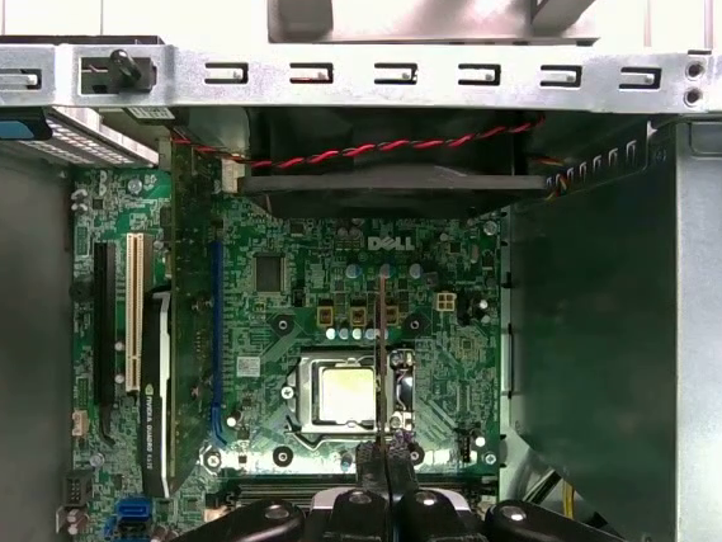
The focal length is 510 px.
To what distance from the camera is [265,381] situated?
0.286 meters

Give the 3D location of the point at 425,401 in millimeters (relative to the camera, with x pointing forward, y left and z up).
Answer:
(290, -37, -75)

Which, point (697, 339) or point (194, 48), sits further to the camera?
point (697, 339)

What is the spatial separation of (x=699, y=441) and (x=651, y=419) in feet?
0.047

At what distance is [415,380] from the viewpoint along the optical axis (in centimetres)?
28.9

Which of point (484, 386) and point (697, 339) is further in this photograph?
point (484, 386)

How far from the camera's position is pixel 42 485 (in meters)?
0.257

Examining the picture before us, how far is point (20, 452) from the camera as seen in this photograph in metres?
0.240

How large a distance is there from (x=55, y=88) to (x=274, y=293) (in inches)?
6.82

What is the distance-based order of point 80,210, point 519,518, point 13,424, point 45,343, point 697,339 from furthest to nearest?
point 80,210 → point 45,343 → point 13,424 → point 697,339 → point 519,518

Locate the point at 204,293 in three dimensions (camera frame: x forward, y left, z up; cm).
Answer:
(25.4, 7.9, -1.2)

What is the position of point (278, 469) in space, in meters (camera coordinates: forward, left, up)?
(0.286, 0.047, -0.113)

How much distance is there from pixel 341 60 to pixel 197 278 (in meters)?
0.148

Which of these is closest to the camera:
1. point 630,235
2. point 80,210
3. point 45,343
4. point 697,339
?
point 697,339

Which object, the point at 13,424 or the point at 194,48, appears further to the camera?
the point at 13,424

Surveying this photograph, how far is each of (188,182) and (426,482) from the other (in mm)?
210

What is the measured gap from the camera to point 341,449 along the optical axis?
28.7 centimetres

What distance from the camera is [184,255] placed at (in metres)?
0.224

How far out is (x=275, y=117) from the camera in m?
0.146

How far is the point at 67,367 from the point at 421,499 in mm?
247

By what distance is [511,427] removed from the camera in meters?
0.298

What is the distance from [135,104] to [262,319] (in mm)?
173

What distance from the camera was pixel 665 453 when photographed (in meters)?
0.156
